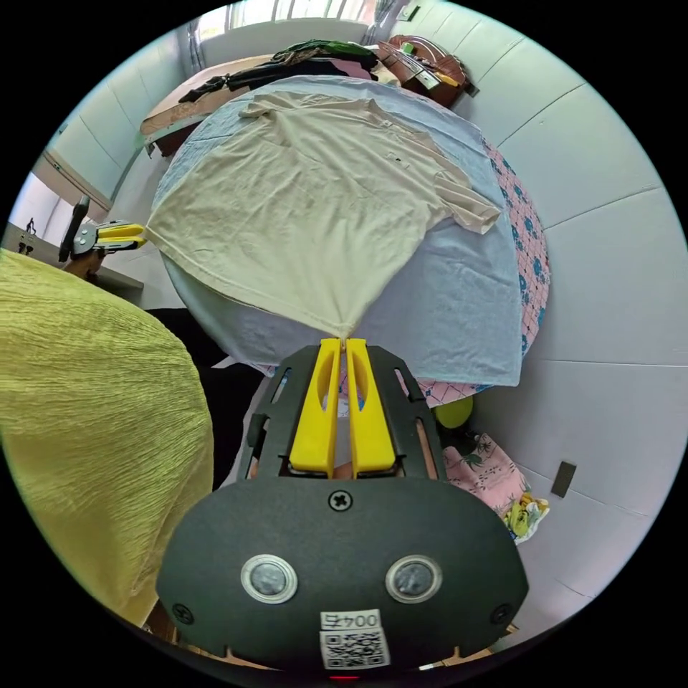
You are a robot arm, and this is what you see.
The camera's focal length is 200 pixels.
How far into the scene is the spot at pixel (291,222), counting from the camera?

38.3 cm.

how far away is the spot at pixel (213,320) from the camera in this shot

36.5 cm.

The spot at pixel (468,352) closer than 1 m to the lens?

Yes.

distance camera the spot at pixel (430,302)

45.3 cm.

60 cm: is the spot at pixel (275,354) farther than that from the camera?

No.

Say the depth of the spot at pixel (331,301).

39.9 cm.

